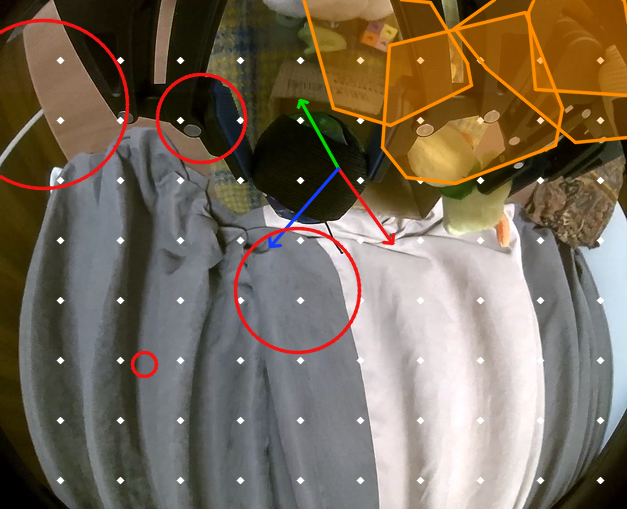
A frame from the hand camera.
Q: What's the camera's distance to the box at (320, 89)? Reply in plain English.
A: The box at (320, 89) sits 20.0 centimetres from the camera.
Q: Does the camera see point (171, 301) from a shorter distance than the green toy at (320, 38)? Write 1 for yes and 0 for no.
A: 0
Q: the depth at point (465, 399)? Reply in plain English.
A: Point (465, 399) is at a depth of 29.3 centimetres.
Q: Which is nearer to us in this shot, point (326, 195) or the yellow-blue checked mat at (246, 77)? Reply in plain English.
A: Weighing point (326, 195) against the yellow-blue checked mat at (246, 77) for camera distance, the nearer is point (326, 195).
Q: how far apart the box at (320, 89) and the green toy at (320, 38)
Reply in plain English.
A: The green toy at (320, 38) lies at a distance from the box at (320, 89) of about 9.7 centimetres.
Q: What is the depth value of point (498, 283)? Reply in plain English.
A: The distance between the lens and point (498, 283) is 33.8 centimetres.
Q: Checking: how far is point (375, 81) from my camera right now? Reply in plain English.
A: From the viewpoint of this photo, point (375, 81) is 25.9 centimetres away.
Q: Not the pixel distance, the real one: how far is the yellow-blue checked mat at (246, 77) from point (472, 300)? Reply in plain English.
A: The 3D distance between the yellow-blue checked mat at (246, 77) and point (472, 300) comes to 53.6 centimetres.
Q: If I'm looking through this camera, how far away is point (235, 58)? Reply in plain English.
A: The depth of point (235, 58) is 25.7 centimetres.
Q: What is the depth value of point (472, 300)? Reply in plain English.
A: The camera sees point (472, 300) at a depth of 37.0 centimetres.
